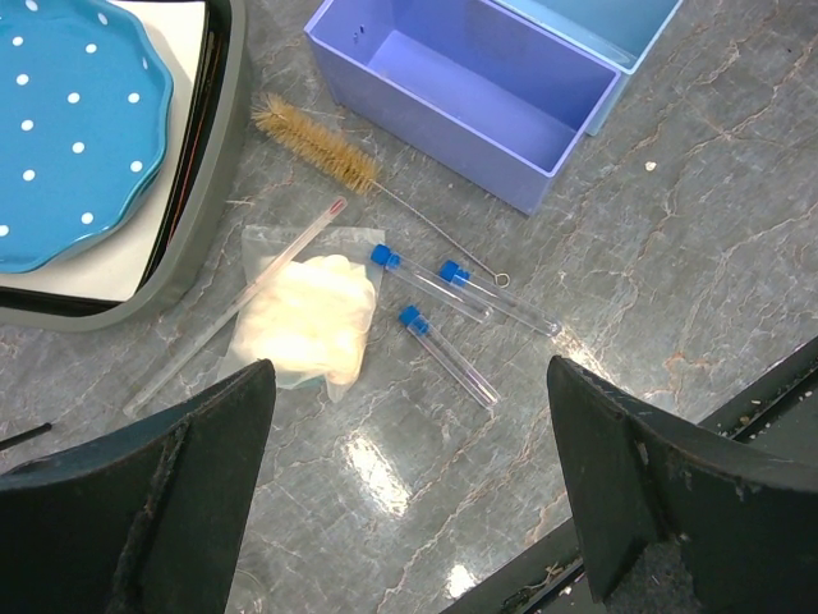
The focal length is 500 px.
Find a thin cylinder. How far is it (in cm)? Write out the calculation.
Location: (430, 338)
Edges: (403, 310), (493, 403)
Size in pixels = sqrt((493 - 403)^2 + (403 - 310)^2) = 129 px
True size ≈ 8.1 cm
Distance from the camera = focal length * true size / size in pixels = 500 * 8.1 / 129 = 31.4 cm
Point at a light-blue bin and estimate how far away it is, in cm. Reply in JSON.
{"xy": [617, 31], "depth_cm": 33.8}
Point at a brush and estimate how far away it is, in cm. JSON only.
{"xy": [320, 146], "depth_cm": 33.5}
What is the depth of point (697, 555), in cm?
7.1
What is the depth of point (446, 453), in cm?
31.5
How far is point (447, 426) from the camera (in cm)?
31.8
